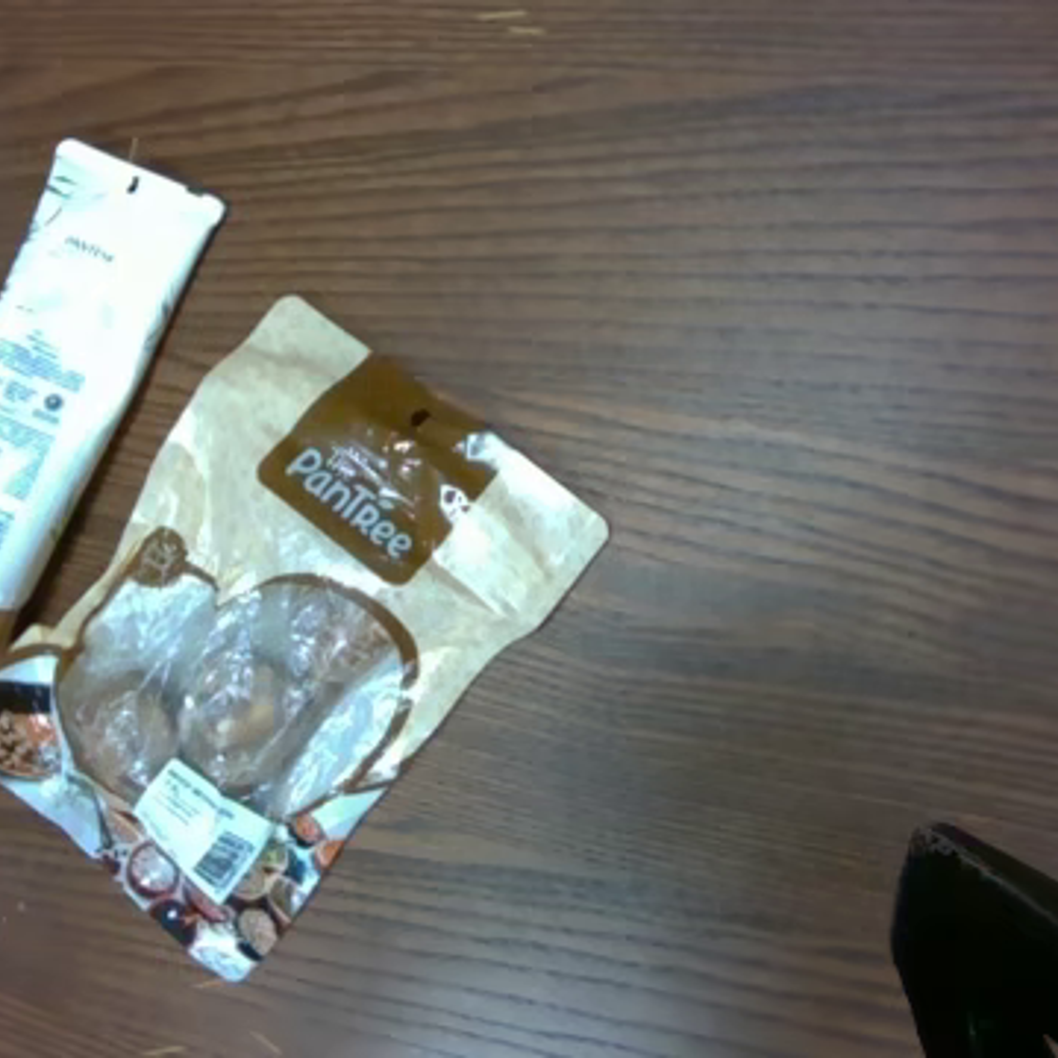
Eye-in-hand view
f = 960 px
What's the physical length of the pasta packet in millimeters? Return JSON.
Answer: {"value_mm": 228}
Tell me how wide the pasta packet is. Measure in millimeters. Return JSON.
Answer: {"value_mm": 147}
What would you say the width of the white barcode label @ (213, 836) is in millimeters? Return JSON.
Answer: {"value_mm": 48}
